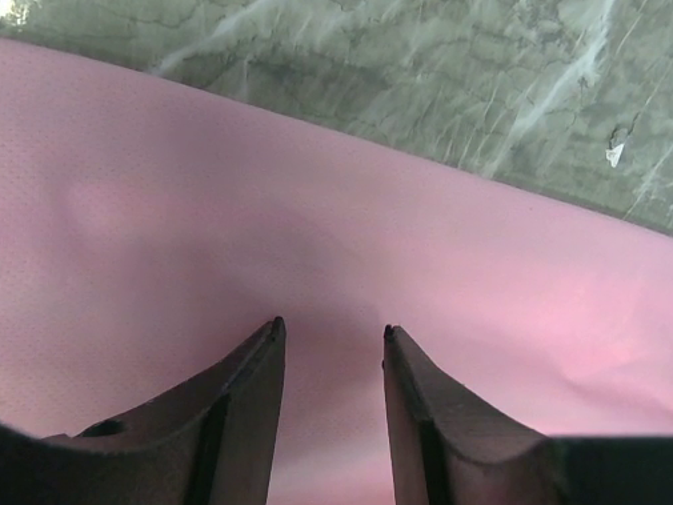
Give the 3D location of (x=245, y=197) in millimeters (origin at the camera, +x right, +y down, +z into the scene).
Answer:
(-24, -14, 140)

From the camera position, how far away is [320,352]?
0.162 m

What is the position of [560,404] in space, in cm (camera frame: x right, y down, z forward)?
(9.9, 6.7, 22.4)

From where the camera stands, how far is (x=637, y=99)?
0.198 m

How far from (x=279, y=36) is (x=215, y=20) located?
0.016 metres

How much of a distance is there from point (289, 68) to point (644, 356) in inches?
8.35

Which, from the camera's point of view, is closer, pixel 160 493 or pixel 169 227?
pixel 160 493

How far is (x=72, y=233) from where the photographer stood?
0.124 m

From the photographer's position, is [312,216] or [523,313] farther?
[523,313]

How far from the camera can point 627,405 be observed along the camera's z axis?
0.822ft

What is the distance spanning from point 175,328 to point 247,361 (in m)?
0.039

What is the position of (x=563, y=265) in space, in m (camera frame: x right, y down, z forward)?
(0.087, 0.005, 0.198)

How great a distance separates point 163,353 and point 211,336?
0.013 metres

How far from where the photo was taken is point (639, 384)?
0.247m

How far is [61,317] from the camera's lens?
12.7cm

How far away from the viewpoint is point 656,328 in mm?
237

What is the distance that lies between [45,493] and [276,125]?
0.364 ft

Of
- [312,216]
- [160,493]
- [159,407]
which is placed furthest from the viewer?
[312,216]

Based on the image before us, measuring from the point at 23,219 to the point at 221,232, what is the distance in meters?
0.045

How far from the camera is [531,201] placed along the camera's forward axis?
0.609ft

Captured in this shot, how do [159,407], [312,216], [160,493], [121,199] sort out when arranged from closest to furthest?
[160,493]
[159,407]
[121,199]
[312,216]

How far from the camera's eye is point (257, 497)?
0.110 metres

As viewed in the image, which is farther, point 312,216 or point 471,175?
point 471,175
